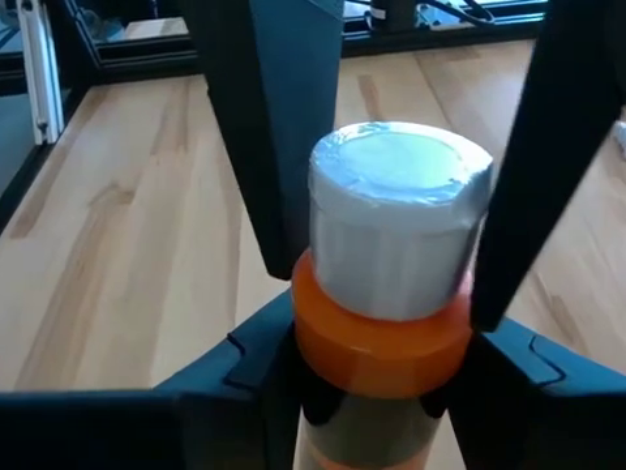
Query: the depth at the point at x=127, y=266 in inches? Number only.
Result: 11.8
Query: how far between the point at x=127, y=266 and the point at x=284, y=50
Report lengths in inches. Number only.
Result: 10.6
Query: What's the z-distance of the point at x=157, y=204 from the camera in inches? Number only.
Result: 13.5
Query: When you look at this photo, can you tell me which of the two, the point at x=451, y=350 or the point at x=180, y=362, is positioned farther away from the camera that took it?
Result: point at x=180, y=362
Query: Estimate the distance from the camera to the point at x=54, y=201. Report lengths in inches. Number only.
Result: 14.1
